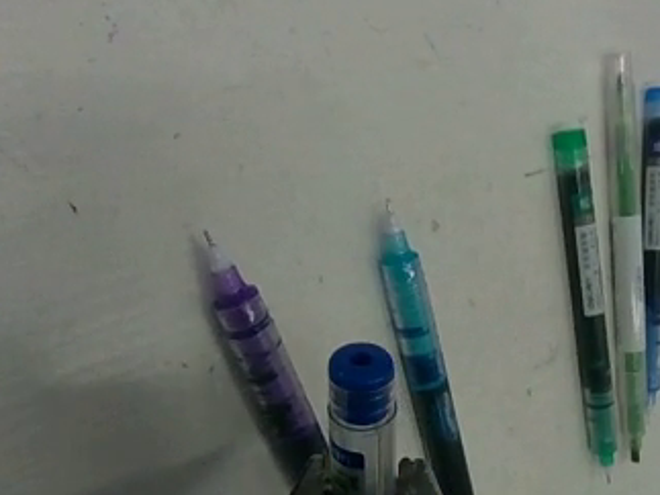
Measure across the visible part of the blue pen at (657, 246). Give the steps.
Real span ≈ 11.3 cm
Opposite edges: (657, 86), (657, 397)
Span in pixels = 397 - 86 = 311 px
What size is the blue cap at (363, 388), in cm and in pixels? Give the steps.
Real span ≈ 1.1 cm
Opposite edges: (359, 344), (367, 424)
Span in pixels = √((367 - 359)² + (424 - 344)²) = 80 px
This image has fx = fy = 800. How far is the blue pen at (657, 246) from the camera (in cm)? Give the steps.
Depth = focal length · real span / span in pixels = 800 · 11.3 / 311 = 29.1 cm
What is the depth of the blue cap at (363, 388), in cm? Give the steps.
Depth = focal length · real span / span in pixels = 800 · 1.1 / 80 = 11.0 cm
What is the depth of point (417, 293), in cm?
19.2
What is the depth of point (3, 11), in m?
0.122
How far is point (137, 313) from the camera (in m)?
0.145
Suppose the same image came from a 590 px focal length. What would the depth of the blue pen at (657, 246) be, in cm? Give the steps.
Depth = focal length · real span / span in pixels = 590 · 11.3 / 311 = 21.4 cm
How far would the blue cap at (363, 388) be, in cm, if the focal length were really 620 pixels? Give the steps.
Depth = focal length · real span / span in pixels = 620 · 1.1 / 80 = 8.5 cm
